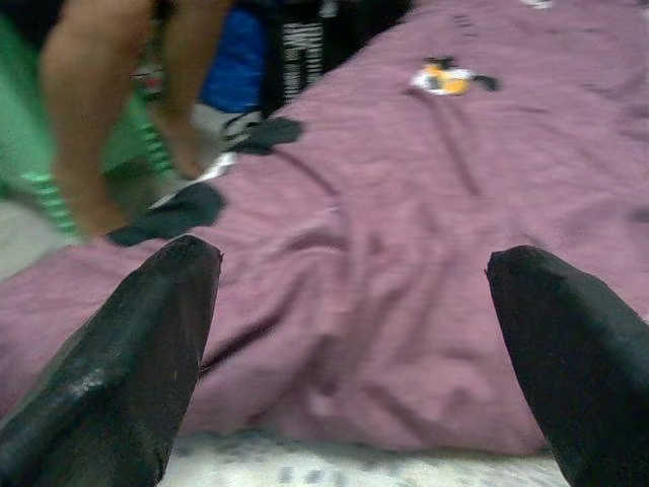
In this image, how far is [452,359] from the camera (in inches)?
8.21

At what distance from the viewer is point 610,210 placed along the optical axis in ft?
1.099

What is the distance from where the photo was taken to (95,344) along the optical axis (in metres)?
0.058

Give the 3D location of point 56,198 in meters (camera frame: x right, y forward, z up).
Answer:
(-0.569, 0.878, 0.087)

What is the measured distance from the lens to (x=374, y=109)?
0.487 m

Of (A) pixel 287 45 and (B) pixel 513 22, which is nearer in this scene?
(B) pixel 513 22

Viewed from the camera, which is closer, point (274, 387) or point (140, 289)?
point (140, 289)

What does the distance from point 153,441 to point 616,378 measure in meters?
0.071

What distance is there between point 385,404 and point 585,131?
15.90 inches

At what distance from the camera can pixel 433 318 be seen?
214 mm

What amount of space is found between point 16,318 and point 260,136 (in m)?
0.280

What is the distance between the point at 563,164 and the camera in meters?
0.396

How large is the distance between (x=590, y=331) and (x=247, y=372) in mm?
147

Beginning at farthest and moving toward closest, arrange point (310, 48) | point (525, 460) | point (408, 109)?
point (310, 48), point (408, 109), point (525, 460)

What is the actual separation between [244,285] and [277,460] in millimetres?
97

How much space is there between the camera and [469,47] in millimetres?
666

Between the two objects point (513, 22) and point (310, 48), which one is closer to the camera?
point (513, 22)

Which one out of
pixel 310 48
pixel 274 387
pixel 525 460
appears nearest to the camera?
pixel 274 387

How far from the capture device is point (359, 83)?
553mm

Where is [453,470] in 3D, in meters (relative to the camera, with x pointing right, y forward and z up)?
(0.069, 0.217, -0.122)

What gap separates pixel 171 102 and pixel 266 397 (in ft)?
2.874

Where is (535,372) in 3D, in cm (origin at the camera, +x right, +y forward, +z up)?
(4.2, 8.1, -2.6)

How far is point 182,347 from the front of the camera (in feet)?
0.251
